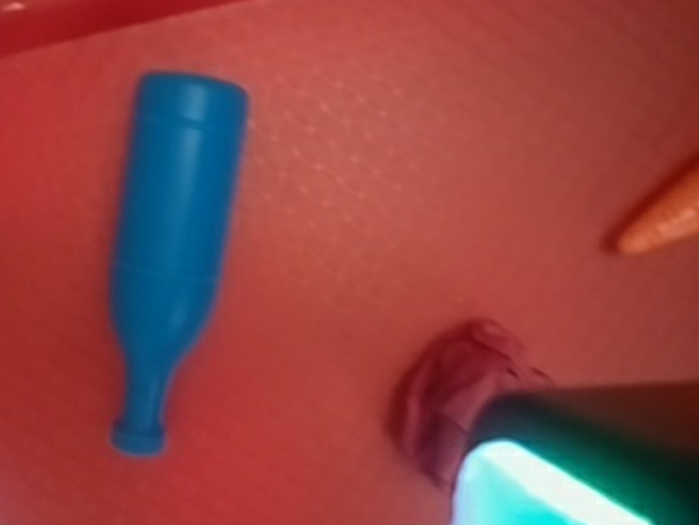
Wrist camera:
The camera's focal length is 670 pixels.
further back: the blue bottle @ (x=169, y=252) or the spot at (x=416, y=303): The spot at (x=416, y=303).
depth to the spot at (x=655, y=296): 23.9 cm.
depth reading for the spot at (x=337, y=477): 22.8 cm.
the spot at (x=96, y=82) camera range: 19.6 cm.
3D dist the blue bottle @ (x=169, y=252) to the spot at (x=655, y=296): 16.2 cm.
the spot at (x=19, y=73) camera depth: 19.1 cm.
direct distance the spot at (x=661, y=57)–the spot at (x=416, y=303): 11.2 cm.
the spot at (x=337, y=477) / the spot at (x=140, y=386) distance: 7.7 cm.
